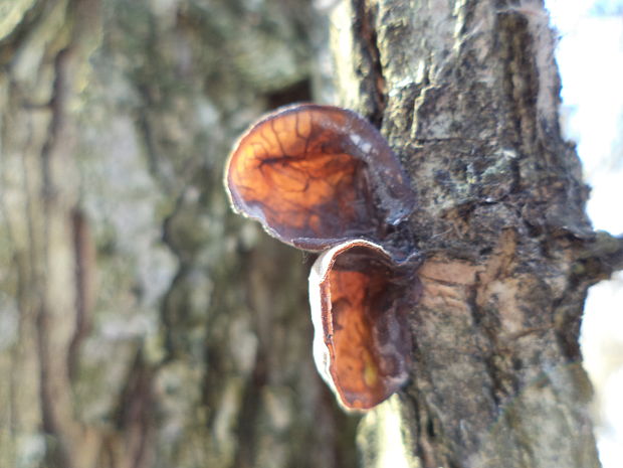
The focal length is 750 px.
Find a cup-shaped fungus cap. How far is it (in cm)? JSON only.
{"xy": [318, 176], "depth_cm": 14.2}
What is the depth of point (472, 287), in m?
0.13
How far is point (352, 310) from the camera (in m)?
0.14
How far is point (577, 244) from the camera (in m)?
0.13
